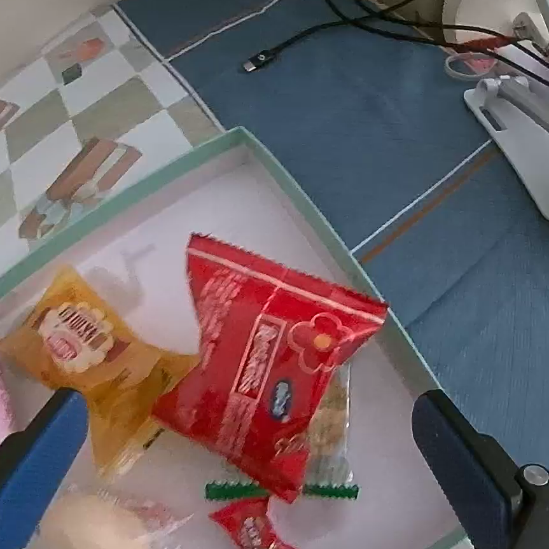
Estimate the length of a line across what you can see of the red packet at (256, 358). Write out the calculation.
Actual span ≈ 6.9 cm
Endpoints: (220, 455), (291, 268)
Span in the image = √((291 - 220)² + (455 - 268)²) = 200 px
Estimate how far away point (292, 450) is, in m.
0.121
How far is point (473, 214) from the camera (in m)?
0.193
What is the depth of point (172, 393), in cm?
14.7
